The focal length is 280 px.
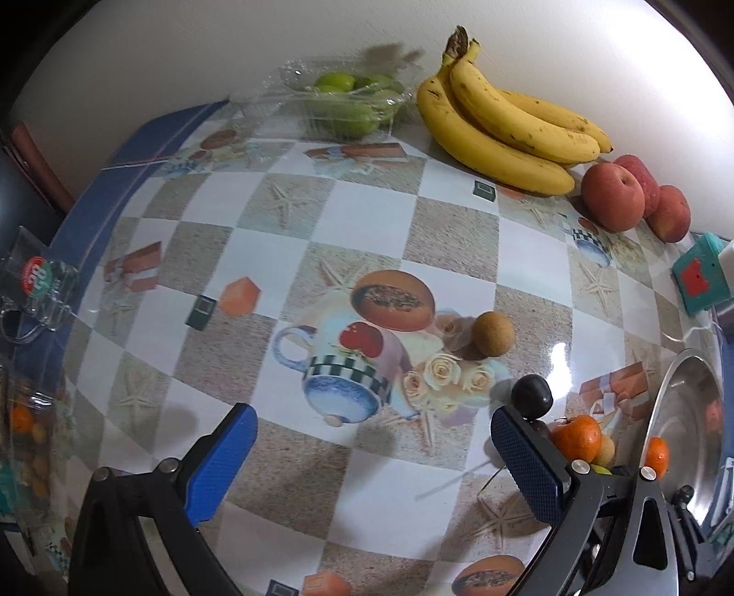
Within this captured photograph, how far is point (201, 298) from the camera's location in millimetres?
178

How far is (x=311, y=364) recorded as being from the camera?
16.4cm

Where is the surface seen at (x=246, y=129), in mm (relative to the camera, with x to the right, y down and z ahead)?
(-149, -230, 254)

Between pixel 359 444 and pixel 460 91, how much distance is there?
11.20 inches

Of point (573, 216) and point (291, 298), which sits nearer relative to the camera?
point (291, 298)

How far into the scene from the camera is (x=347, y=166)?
21.7cm

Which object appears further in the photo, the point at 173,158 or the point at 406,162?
the point at 173,158

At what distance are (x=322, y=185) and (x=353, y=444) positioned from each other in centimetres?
19.1

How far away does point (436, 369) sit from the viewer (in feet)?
0.532

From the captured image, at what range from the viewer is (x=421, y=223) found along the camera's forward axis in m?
0.195

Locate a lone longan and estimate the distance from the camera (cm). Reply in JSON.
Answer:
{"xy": [493, 333], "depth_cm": 14.8}

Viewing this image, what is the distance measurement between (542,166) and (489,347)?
17.6 cm

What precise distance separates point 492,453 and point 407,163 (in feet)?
0.771

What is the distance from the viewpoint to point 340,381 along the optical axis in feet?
0.526

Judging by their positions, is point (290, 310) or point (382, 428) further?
point (290, 310)

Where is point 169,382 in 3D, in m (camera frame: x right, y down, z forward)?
(-0.142, 0.042, 0.157)

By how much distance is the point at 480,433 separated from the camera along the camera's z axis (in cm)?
14.9

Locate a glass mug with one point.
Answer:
(41, 284)

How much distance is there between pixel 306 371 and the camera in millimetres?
162
